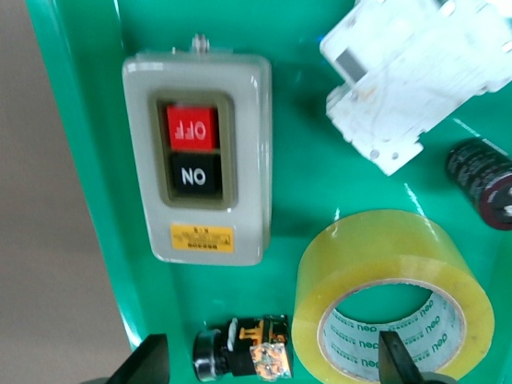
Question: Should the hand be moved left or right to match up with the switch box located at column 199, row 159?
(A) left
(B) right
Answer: (A) left

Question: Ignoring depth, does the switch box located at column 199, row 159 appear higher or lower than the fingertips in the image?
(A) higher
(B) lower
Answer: (A) higher

